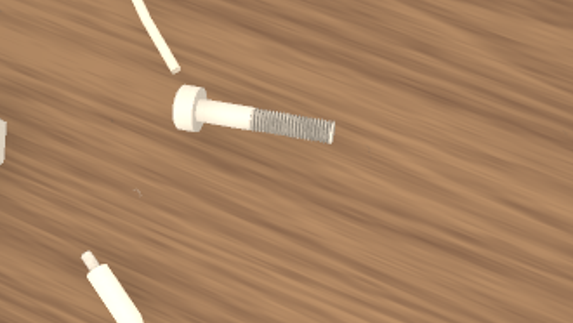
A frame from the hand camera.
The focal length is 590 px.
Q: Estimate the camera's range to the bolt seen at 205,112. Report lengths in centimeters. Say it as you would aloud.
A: thirty centimetres
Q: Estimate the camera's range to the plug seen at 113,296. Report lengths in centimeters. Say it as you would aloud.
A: twenty-nine centimetres
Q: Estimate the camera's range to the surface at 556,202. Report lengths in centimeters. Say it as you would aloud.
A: twenty-eight centimetres
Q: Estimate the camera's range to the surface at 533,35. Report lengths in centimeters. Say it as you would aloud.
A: thirty centimetres
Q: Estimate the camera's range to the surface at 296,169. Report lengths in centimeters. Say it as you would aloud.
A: thirty centimetres
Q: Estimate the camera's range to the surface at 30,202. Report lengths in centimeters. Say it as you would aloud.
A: thirty-two centimetres
